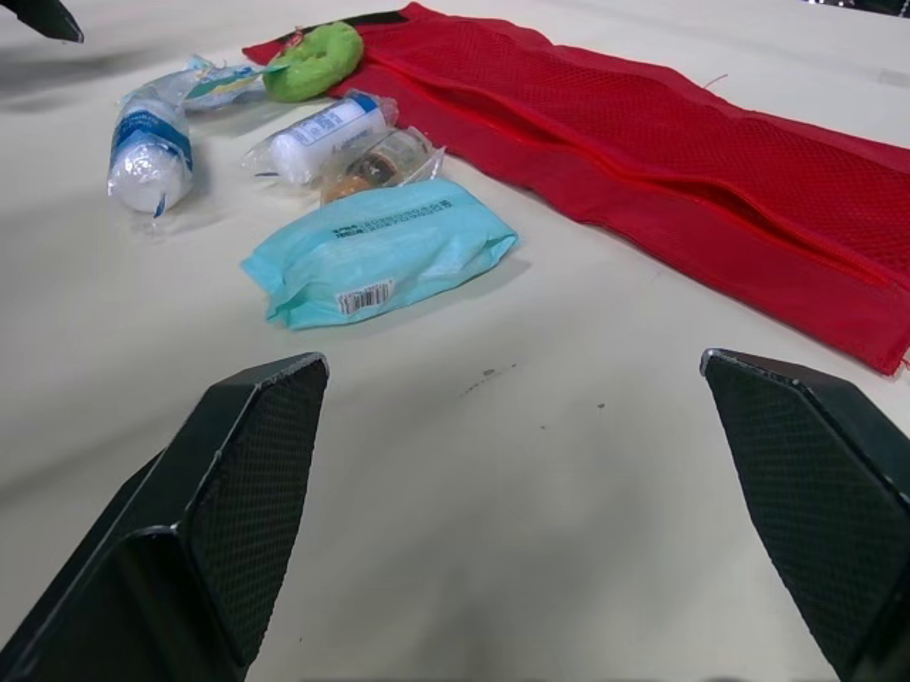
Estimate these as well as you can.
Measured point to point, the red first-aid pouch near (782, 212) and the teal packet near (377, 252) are 18.0 cm apart.
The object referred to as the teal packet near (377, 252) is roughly 9.2 cm long.
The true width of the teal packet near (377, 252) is 4.9 cm.
